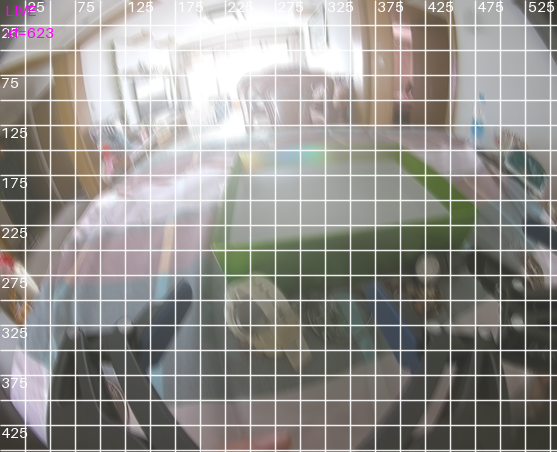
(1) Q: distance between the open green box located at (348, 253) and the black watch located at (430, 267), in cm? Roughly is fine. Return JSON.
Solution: {"estimate_cm": 9}
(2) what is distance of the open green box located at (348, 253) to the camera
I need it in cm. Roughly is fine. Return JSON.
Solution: {"estimate_cm": 17}
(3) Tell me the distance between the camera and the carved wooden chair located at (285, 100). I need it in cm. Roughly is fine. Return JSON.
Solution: {"estimate_cm": 87}
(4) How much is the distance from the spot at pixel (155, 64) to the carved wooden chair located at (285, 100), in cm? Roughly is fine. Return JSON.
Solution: {"estimate_cm": 464}
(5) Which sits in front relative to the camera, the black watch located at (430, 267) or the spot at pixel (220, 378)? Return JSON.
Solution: {"estimate": "spot at pixel (220, 378)"}
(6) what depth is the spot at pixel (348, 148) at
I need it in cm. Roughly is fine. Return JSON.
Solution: {"estimate_cm": 32}
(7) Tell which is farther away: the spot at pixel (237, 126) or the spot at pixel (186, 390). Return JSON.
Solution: {"estimate": "spot at pixel (237, 126)"}
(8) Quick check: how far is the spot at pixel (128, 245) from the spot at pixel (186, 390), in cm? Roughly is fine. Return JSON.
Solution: {"estimate_cm": 24}
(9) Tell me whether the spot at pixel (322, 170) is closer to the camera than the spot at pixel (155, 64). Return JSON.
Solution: {"estimate": true}
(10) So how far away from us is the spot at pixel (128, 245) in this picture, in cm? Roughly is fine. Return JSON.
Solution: {"estimate_cm": 27}
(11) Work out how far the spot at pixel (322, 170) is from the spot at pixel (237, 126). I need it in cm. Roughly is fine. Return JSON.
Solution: {"estimate_cm": 403}
